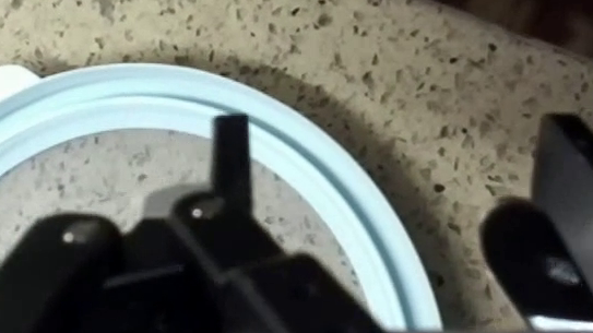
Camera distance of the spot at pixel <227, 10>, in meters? The camera is 0.261 m from the spot at pixel <227, 10>.
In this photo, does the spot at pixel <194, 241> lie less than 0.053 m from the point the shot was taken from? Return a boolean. False
